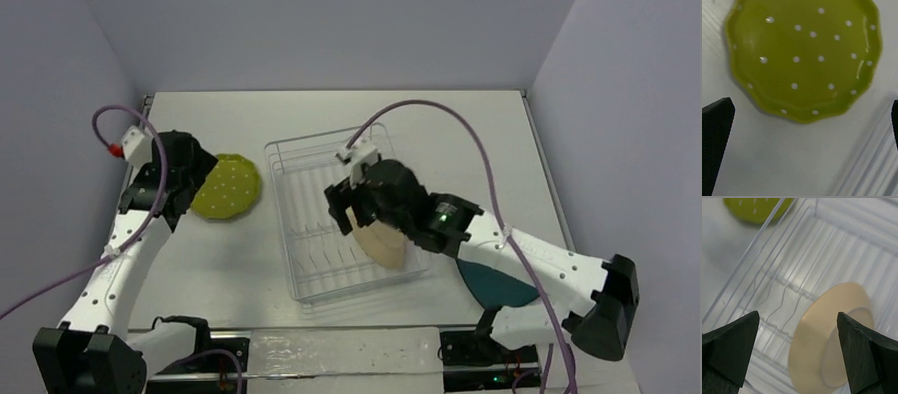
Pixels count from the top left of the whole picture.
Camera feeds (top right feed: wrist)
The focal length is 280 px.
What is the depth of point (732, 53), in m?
0.293
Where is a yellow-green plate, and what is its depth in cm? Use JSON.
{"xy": [803, 36], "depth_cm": 33.3}
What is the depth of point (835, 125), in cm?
36.2
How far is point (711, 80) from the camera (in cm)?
29.8
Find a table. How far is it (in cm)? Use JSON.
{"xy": [787, 164], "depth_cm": 33.6}
